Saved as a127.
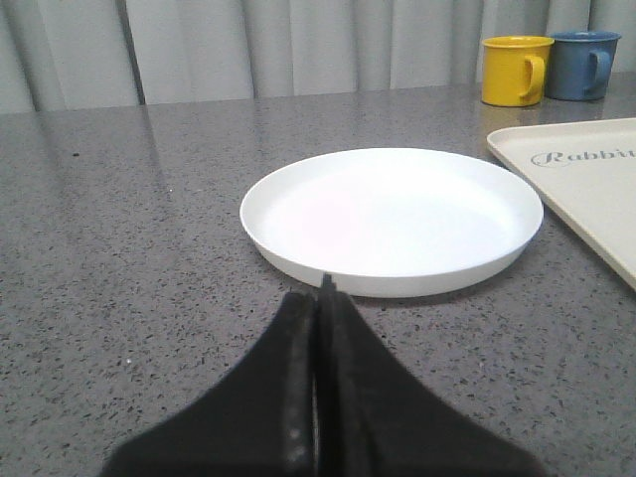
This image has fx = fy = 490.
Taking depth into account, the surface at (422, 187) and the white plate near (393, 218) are five centimetres apart.
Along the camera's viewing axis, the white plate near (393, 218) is thirty-three centimetres out.
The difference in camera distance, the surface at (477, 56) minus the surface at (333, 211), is thirty-five centimetres.
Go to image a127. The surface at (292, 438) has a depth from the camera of six centimetres.
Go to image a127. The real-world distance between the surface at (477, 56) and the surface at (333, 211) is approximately forty-six centimetres.
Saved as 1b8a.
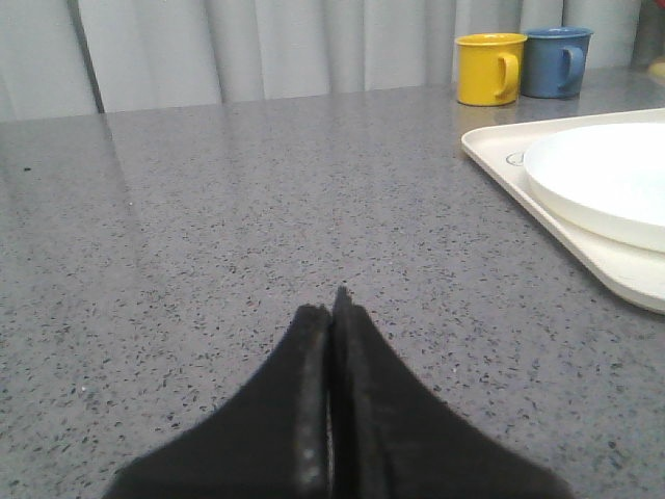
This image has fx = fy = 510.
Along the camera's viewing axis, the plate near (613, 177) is thirty-seven centimetres out.
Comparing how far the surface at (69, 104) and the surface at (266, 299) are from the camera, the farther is the surface at (69, 104).
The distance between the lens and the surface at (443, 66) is seventy-one centimetres.
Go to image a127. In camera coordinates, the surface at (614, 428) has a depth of seventeen centimetres.
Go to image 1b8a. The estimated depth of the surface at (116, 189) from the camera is forty-two centimetres.
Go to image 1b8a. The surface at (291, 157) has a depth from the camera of forty-seven centimetres.
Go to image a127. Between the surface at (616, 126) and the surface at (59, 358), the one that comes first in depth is the surface at (59, 358).
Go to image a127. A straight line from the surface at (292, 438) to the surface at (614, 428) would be sixteen centimetres long.
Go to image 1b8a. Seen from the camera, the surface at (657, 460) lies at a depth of seventeen centimetres.
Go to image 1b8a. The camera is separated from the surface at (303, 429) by seven centimetres.
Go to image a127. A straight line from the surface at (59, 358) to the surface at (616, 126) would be forty-seven centimetres long.
